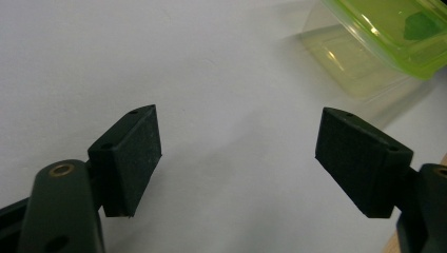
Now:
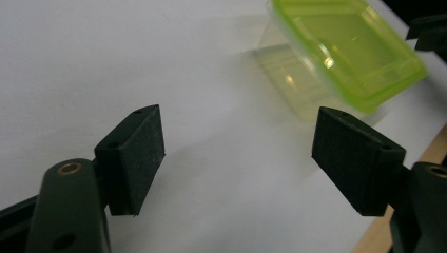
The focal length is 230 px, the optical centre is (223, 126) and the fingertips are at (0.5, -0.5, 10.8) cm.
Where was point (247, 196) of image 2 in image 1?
[263, 194]
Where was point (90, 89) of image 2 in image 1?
[93, 91]
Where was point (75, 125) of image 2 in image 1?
[79, 130]
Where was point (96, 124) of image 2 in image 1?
[100, 128]
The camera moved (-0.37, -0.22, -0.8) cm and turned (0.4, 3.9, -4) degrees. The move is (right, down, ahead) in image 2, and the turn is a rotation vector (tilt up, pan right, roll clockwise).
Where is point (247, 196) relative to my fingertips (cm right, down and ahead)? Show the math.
Same point in image 1: (263, 194)
Lens distortion: small
With the camera's turn undone = (263, 194) rotated by (-0.4, -3.9, 4) degrees = (242, 197)
Parallax in x = 242 − 247 = -5 px, too small to triangulate
Depth by eye ≈ 13.5 cm
Right of the camera = (x − centre x) × depth ÷ focal length = (247 − 223) × 13.5 ÷ 230 = 1.4 cm
Down from the camera = (y − centre y) × depth ÷ focal length = (196 − 126) × 13.5 ÷ 230 = 4.1 cm
From the fingertips = (right, down, depth) − fingertips = (1.4, 4.1, 13.5) − (0.5, -0.5, 10.8) = (0.9, 4.6, 2.7) cm
Between the fingers? no
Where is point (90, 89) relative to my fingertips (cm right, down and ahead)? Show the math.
Same point in image 1: (93, 91)
Lens distortion: small
With the camera's turn undone = (93, 91) rotated by (-0.4, -3.9, 4) degrees = (75, 81)
Parallax in x = 75 − 90 = -15 px
Pixels from centre = 75 − 223 = -148 px
Depth = (focal length × move right − pixels from centre × move ahead) ÷ parallax = (230 × (-0.37) − (-148) × (-0.8)) ÷ (-15) = (-85.1 − 118.4) ÷ (-15) = -203.5 ÷ (-15) = 13.6 cm
Right of the camera = (x − centre x) × depth ÷ focal length = (90 − 223) × 13.6 ÷ 230 = -7.9 cm
Down from the camera = (y − centre y) × depth ÷ focal length = (89 − 126) × 13.6 ÷ 230 = -2.2 cm
From the fingertips = (right, down, depth) − fingertips = (-7.9, -2.2, 13.6) − (0.5, -0.5, 10.8) = (-8.4, -1.7, 2.8) cm
Between the fingers? no
